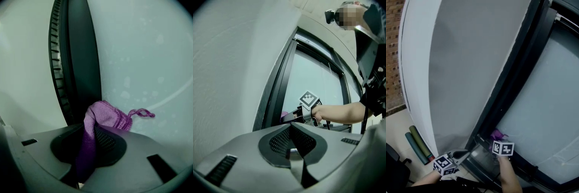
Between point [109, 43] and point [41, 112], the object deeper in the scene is point [41, 112].
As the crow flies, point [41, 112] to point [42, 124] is 5.2 centimetres.
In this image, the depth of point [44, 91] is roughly 13.0 centimetres.
